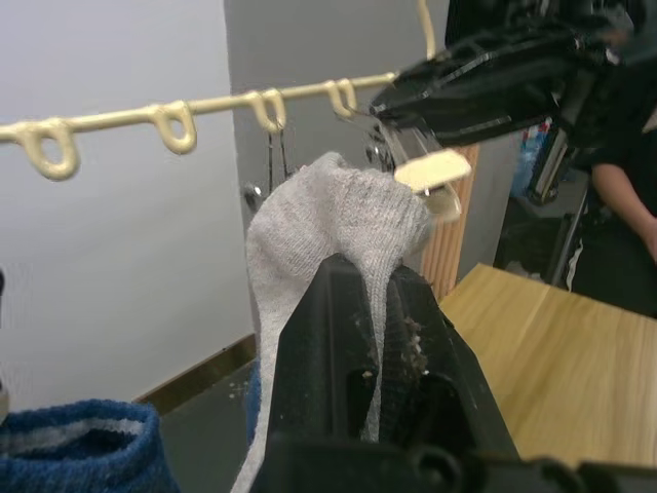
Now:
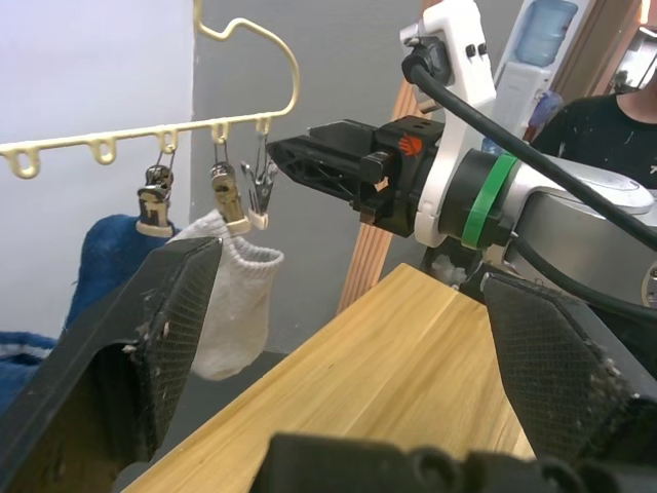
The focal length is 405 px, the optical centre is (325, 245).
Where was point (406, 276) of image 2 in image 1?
[486, 276]
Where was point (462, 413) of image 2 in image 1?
[594, 423]
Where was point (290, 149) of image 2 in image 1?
moved
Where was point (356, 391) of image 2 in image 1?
hidden
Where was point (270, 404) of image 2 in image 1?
hidden
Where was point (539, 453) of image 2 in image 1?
on the gripper
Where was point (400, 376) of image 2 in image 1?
[506, 385]
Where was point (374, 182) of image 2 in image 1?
moved
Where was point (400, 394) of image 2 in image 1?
[511, 406]
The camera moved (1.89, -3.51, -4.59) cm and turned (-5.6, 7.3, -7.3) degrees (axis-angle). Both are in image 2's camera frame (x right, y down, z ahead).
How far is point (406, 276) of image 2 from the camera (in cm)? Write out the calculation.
Same point in image 1: (486, 276)
Lens distortion: small
Corrected for the turn = (486, 276) rotated by (5.6, -7.3, 7.3) degrees = (426, 252)
Disparity in y = 252 - 276 = -24 px
Pixels from centre = 252 - 245 = 7 px
Depth = (focal length * move down - pixels from centre * move ahead) / disparity = (405 * (-3.51) - 7 * (-4.59)) / (-24) = (-1421.55 - (-32.13)) / (-24) = -1389.42 / (-24) = 57.9 cm
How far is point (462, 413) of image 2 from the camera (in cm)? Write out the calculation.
Same point in image 1: (594, 423)
Lens distortion: too large to triangulate
Depth ≈ 41.1 cm
